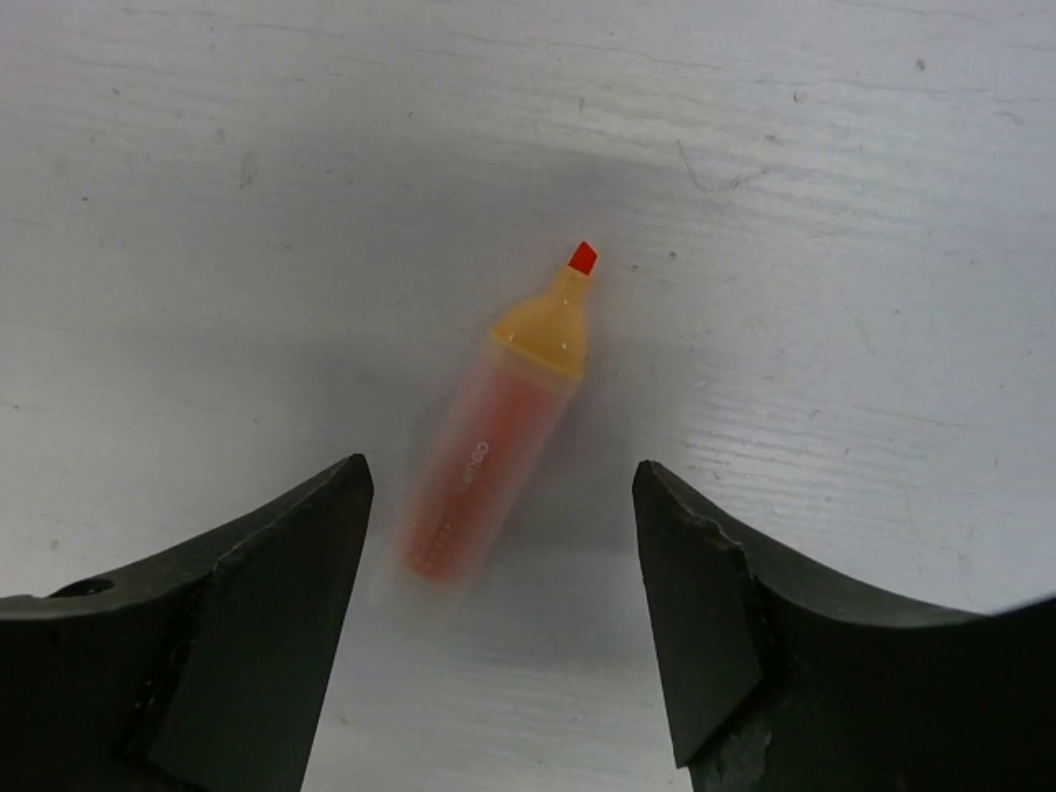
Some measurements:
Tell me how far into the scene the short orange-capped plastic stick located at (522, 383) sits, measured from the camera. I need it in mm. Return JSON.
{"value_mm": 143}
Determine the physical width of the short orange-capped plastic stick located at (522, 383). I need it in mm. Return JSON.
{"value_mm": 23}
